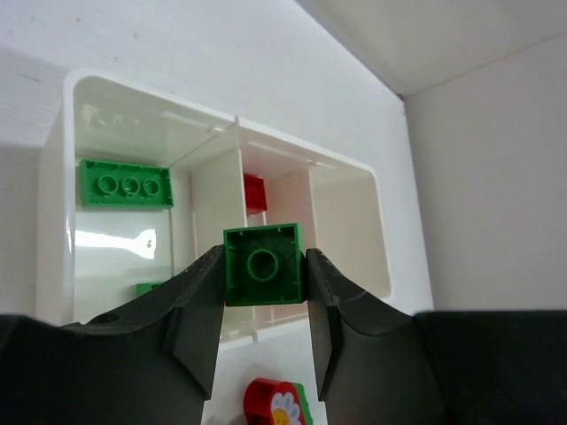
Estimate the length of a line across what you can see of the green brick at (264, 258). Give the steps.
Real size ≈ 3.2 cm
Endpoints: (264, 225), (265, 303)
Size in the image = sqrt((265 - 264)^2 + (303 - 225)^2) = 78 px
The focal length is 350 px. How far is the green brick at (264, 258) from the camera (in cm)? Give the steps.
Depth = focal length * real size / size in the image = 350 * 3.2 / 78 = 14.4 cm
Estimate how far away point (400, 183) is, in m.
0.684
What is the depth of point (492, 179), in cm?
69.7
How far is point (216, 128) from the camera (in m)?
0.228
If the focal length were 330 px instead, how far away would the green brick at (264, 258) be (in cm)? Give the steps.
Depth = focal length * real size / size in the image = 330 * 3.2 / 78 = 13.5 cm
